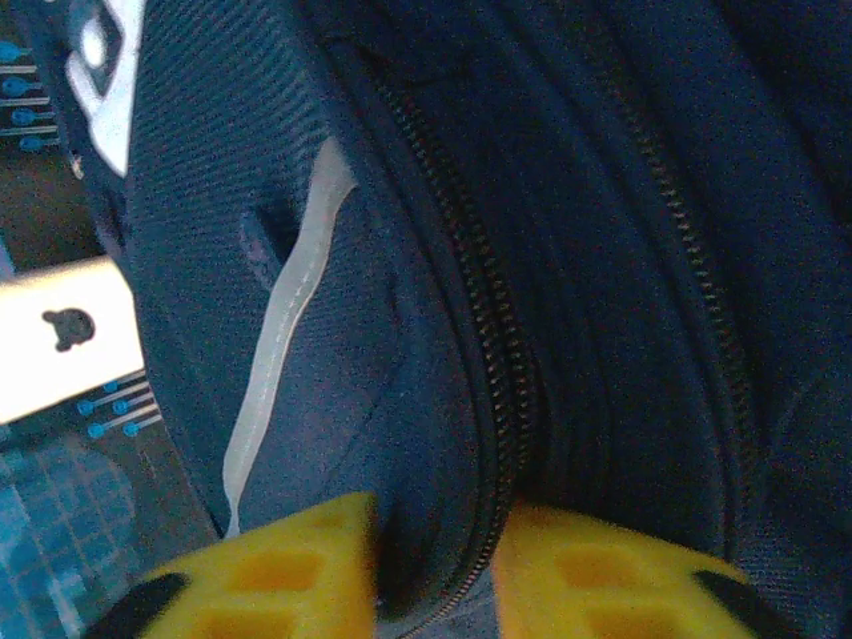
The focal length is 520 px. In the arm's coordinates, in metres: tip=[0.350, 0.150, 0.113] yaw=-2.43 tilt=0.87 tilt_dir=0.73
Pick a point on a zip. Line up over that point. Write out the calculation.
Zip: pixel (510, 369)
Where the gripper would land: (435, 518)
Gap right in the picture: about 0.012 m
Gap up in the picture: about 0.035 m
Picture right, in the arm's axes = (cos(yaw), sin(yaw)) = (cos(-2.43), sin(-2.43)) = (-0.757, -0.653)
Picture up, in the arm's axes = (-sin(yaw), cos(yaw)) = (0.653, -0.757)
Move = gap right * picture right + gap up * picture up = 0.012 * (-0.757, -0.653) + 0.035 * (0.653, -0.757) = (0.014, -0.034) m
New position = tip + move = (0.350, 0.150) + (0.014, -0.034) = (0.364, 0.116) m
Distance to move = sqrt(0.014^2 + (-0.034)^2) = 0.037 m
Lined up already (within 0.02 m)? 0.037 >= 0.02, so no
